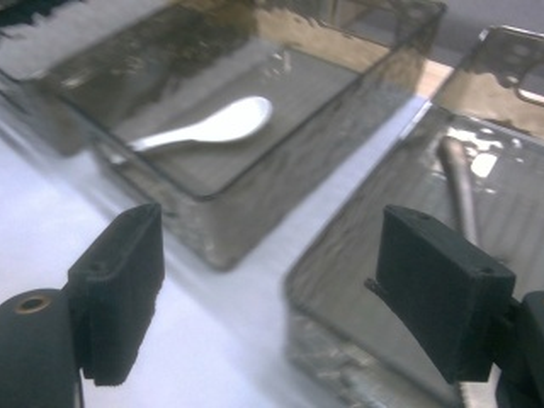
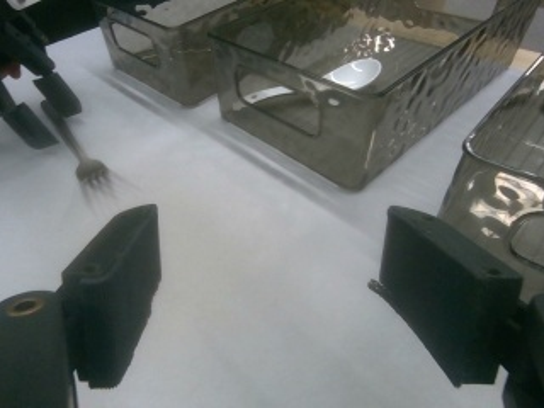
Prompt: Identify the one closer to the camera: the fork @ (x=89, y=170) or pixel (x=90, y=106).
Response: the fork @ (x=89, y=170)

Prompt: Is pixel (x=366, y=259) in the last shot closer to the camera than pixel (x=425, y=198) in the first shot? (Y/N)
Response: Y

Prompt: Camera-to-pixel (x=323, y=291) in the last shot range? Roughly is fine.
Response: approx. 8 inches

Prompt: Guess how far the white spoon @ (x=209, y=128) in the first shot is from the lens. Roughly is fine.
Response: approx. 12 inches

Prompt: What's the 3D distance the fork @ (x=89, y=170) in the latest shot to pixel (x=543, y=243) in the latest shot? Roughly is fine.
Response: approx. 12 inches

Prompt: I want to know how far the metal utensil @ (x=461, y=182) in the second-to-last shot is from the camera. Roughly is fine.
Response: approx. 11 inches

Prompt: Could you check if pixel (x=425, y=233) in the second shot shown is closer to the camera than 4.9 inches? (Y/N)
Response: Y

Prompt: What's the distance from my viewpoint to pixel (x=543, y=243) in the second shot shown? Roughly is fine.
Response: approx. 9 inches

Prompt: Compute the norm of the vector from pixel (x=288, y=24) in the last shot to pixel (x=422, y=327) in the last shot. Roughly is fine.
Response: approx. 13 inches

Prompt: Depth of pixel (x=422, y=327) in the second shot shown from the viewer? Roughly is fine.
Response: approx. 3 inches

